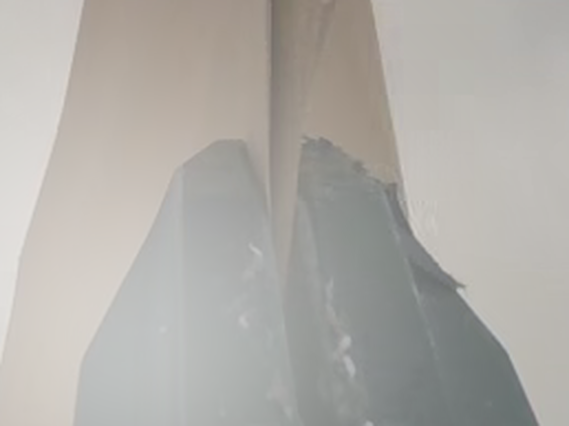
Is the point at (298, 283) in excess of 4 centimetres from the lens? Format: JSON {"value": true}
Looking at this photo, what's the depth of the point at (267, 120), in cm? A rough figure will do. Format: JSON {"value_cm": 8}
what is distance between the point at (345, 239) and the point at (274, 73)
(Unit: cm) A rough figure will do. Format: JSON {"value_cm": 2}
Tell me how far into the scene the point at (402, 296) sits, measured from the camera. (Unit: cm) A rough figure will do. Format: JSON {"value_cm": 7}
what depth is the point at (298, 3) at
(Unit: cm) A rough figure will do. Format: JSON {"value_cm": 8}
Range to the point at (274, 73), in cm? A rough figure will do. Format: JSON {"value_cm": 8}
